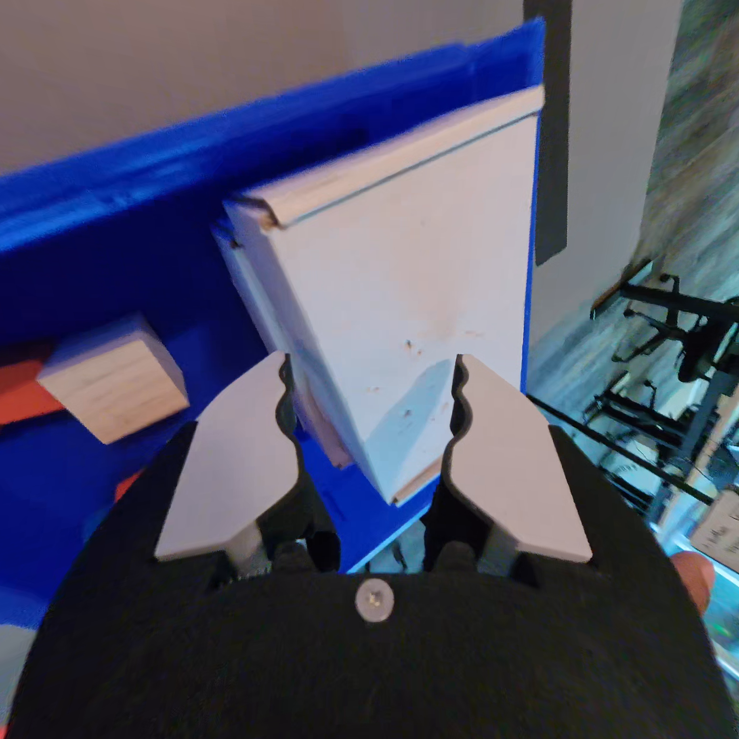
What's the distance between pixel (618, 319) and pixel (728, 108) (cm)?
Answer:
118.3 cm
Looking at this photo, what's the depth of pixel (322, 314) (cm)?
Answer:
10.7 cm
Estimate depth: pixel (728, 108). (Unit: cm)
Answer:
176.3 cm
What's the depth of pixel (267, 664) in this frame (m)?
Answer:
0.043 m
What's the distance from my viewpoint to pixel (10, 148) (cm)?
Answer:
13.0 cm
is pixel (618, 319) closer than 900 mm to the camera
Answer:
No
